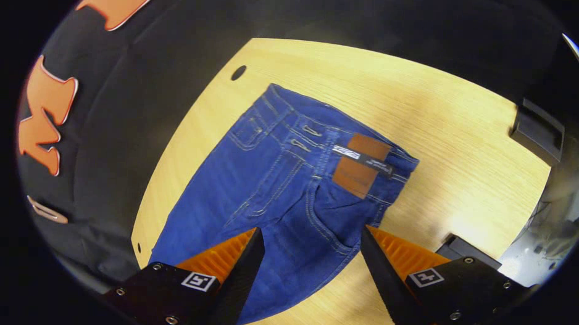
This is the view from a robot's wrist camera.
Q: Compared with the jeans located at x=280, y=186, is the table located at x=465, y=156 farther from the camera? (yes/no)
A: no
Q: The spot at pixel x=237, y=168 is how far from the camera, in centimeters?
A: 30.1 centimeters
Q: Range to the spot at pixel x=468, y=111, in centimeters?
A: 15.1 centimeters
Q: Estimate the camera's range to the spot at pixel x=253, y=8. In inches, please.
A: 14.3 inches
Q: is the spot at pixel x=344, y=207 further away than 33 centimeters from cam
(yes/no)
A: no
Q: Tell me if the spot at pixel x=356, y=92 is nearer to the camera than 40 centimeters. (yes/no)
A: yes
